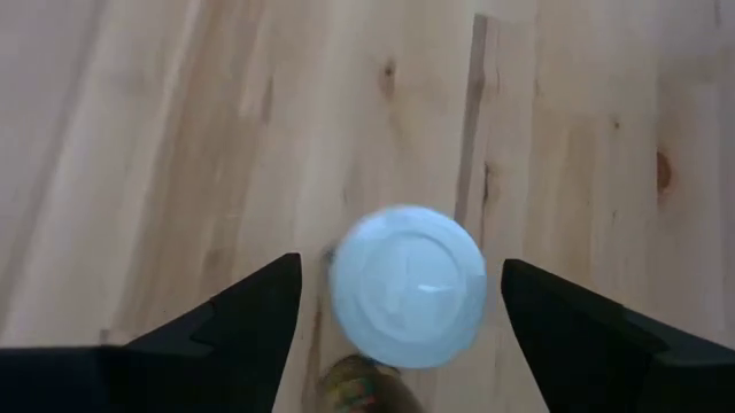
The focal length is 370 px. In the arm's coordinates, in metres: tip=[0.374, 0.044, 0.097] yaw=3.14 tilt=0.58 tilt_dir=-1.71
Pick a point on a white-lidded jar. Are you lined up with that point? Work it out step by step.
White-lidded jar: pixel (408, 282)
Where the gripper would land: (404, 272)
Offset right in the picture ≈ 0.000 m
Offset up in the picture ≈ -0.003 m
Picture right, in the arm's axes = (cos(yaw), sin(yaw)) = (cos(3.14), sin(3.14)) = (-1.000, 0.002)
Picture up, in the arm's axes = (-sin(yaw), cos(yaw)) = (-0.002, -1.000)
Move = offset right × picture right + offset up × picture up = 0.000 × (-1.000, 0.002) + (-0.003) × (-0.002, -1.000) = (0.000, 0.003) m
Goal = tip + move = (0.374, 0.044) + (0.000, 0.003) = (0.374, 0.047) m
Length of the move = √(0.000² + 0.003²) = 0.003 m
Lined up (within 0.02 m)? 0.003 < 0.02, so yes
